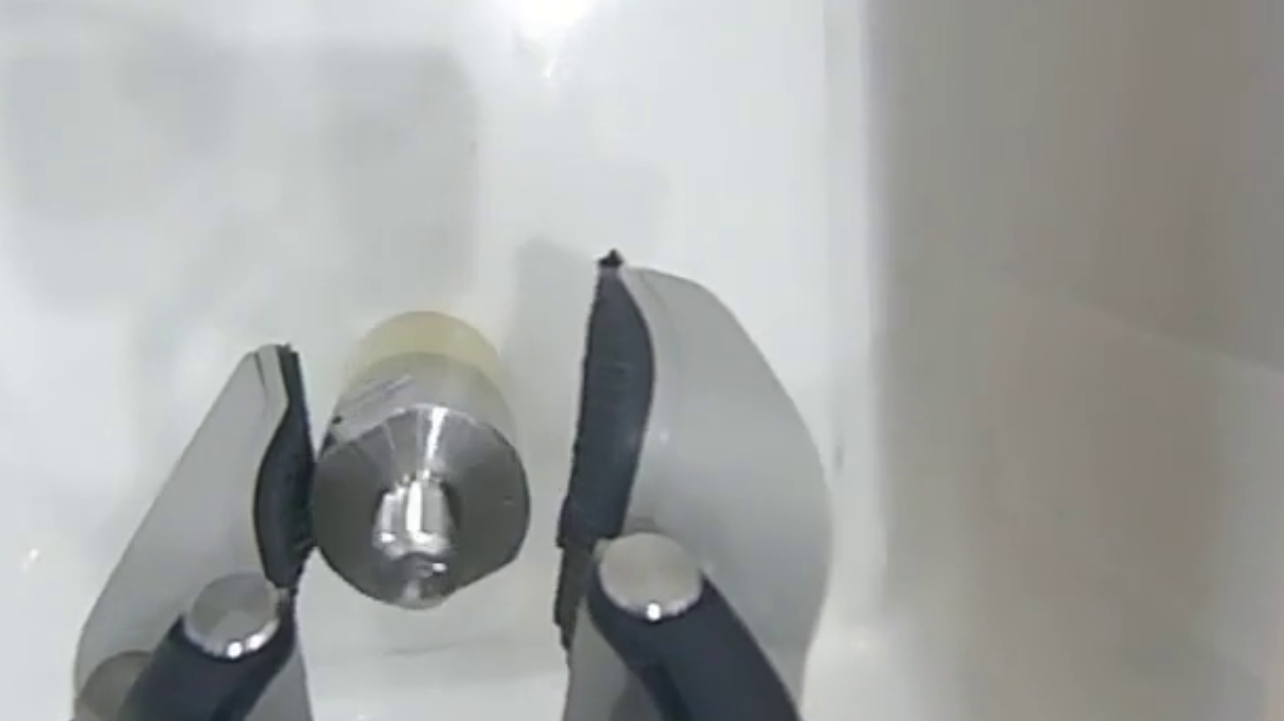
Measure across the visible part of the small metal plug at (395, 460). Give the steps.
Physical size ~ 2.2 cm
Endpoints: (318, 460), (520, 460)
Size in the image = 520 - 318 = 202 px
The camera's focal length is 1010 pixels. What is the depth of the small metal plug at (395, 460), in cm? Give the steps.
Depth = focal length * physical size / size in the image = 1010 * 2.2 / 202 = 11.0 cm
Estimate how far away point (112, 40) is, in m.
0.14
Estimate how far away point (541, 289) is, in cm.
15.1
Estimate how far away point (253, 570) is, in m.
0.10
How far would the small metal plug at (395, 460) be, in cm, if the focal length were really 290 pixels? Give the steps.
Depth = focal length * physical size / size in the image = 290 * 2.2 / 202 = 3.2 cm
